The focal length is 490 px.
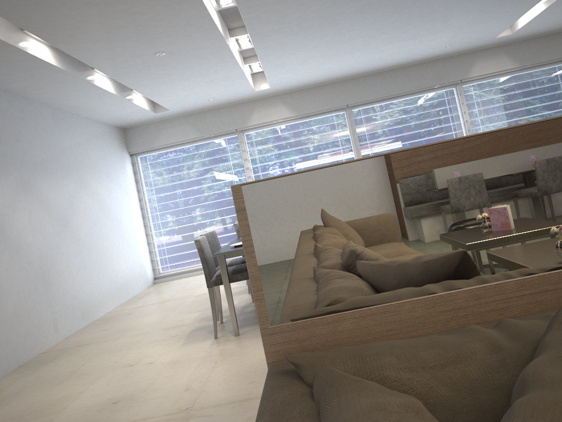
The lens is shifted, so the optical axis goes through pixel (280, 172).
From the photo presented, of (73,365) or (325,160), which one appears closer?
(73,365)

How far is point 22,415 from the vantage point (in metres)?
2.88

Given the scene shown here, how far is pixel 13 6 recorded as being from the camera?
3.12 metres

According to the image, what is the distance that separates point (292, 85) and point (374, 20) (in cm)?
236

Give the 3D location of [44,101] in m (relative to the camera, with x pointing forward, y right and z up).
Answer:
(5.36, -2.61, 0.78)

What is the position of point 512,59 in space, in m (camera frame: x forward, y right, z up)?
(7.39, 3.52, 1.72)

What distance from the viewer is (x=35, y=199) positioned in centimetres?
486

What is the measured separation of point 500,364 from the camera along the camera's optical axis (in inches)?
30.0

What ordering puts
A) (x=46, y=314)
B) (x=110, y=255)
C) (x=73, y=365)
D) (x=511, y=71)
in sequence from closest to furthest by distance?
(x=73, y=365) < (x=46, y=314) < (x=110, y=255) < (x=511, y=71)

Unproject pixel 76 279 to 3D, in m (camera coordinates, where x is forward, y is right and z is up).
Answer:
(5.32, -2.25, -1.17)

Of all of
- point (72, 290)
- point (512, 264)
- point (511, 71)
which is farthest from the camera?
point (511, 71)

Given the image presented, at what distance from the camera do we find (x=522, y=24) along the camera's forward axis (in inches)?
256

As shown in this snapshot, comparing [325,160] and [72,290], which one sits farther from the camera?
[325,160]

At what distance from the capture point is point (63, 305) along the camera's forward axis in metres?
4.96

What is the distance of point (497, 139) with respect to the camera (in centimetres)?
105

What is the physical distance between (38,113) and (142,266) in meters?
2.94

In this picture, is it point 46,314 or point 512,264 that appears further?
point 46,314

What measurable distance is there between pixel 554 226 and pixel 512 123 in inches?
284

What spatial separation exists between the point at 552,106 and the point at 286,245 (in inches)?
306

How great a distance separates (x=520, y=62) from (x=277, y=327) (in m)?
7.57

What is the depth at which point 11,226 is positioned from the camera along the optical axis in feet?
14.4

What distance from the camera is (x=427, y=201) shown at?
1.06 meters

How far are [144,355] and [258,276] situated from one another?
116 inches
